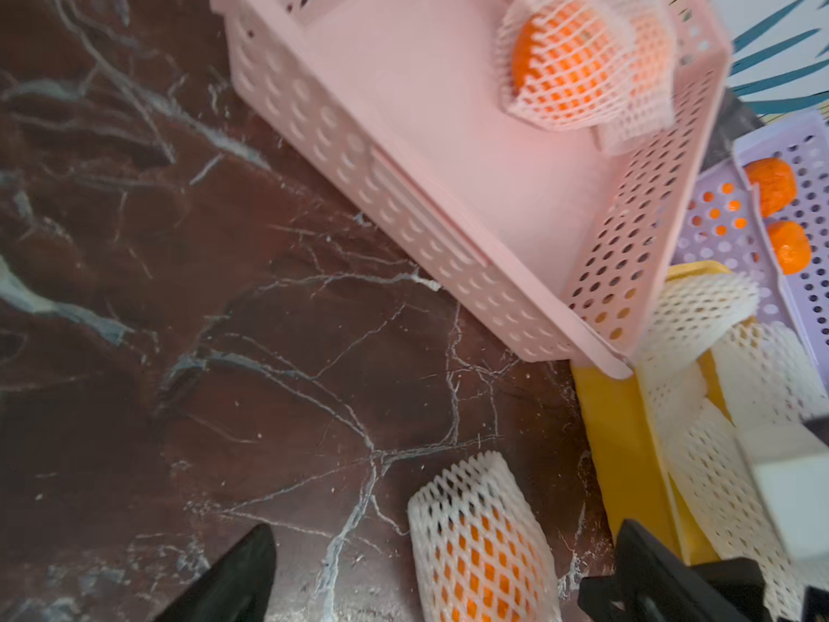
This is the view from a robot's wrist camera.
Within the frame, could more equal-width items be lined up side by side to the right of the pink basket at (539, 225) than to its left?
no
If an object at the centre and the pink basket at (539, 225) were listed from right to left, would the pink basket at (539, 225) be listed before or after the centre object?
before
